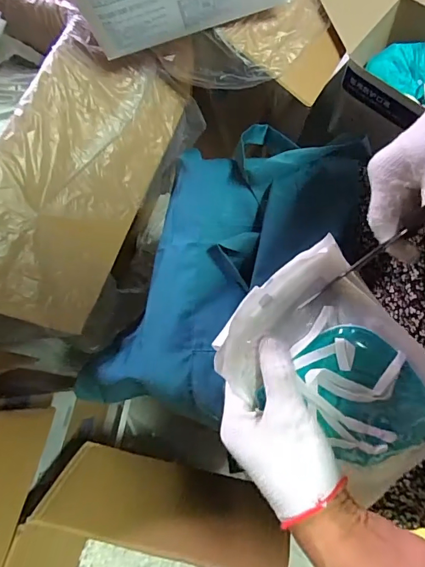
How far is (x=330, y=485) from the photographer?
300mm

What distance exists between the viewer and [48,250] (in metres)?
0.552

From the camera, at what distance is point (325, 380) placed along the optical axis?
0.329 meters

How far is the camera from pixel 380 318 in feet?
1.072

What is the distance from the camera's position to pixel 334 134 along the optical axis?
27.57 inches

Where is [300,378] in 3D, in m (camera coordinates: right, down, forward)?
(0.071, 0.069, 0.332)

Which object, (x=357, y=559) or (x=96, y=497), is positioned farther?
(x=96, y=497)

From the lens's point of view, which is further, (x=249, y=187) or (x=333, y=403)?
(x=249, y=187)

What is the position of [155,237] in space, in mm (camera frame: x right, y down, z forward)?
(-139, -131, 1071)

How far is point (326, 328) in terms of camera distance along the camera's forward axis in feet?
1.076

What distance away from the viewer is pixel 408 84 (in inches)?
26.05

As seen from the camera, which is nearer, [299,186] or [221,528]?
[299,186]

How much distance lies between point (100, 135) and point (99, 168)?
0.146 ft

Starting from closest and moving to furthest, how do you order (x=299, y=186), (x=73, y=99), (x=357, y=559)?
(x=357, y=559), (x=299, y=186), (x=73, y=99)

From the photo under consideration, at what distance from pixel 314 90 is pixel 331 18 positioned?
129mm

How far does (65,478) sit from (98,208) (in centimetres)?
38.8

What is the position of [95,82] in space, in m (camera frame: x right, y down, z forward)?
(-0.158, -0.279, 0.546)

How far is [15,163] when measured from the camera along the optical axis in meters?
0.516

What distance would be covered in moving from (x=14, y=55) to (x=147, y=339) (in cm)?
54.4

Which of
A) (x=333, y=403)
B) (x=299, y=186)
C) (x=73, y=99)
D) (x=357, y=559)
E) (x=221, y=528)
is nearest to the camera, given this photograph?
(x=357, y=559)

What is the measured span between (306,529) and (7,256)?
0.424 meters

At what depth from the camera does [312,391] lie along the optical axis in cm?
33.0

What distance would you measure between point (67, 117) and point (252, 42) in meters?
0.274
